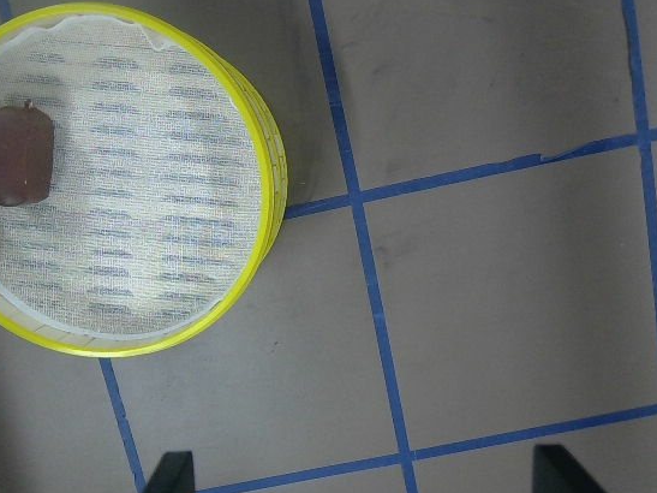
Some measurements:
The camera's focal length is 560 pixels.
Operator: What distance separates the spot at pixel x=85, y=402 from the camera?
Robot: Approximately 49.2 cm.
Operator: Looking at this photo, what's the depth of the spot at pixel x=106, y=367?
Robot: Approximately 48.6 cm.
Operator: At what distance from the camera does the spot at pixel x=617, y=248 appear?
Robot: Approximately 46.6 cm.
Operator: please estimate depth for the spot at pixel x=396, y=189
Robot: Approximately 45.8 cm.
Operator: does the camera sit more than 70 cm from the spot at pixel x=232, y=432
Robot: No.
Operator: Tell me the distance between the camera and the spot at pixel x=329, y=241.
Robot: Approximately 46.6 cm.
